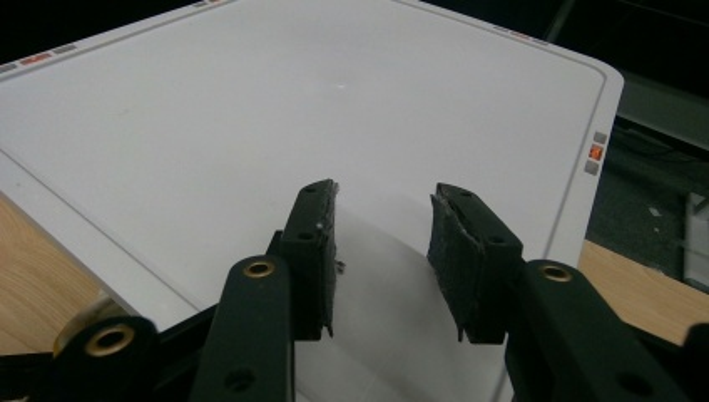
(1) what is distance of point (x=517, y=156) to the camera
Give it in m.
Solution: Its depth is about 0.156 metres.
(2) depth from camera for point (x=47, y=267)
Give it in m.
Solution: Close to 0.281 metres.
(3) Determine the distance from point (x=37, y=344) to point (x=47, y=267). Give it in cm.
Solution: Just about 6.4 centimetres.
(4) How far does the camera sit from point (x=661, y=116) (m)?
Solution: That's 1.197 metres.
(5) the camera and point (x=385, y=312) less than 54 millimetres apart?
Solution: No.
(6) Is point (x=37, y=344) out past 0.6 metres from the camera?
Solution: No.
